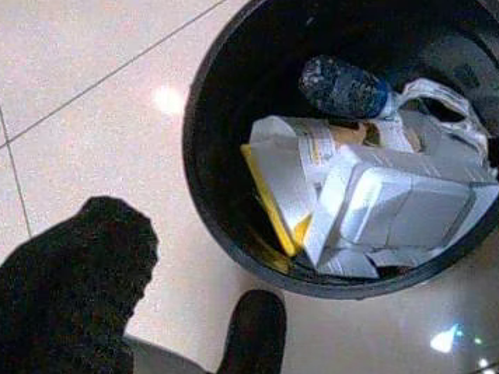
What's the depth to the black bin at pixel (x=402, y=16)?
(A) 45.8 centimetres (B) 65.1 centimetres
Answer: A
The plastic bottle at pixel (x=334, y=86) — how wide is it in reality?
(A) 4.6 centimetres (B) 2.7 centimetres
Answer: A
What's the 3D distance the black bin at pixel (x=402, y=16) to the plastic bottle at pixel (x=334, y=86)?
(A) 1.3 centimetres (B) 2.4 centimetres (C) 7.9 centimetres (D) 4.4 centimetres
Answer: C
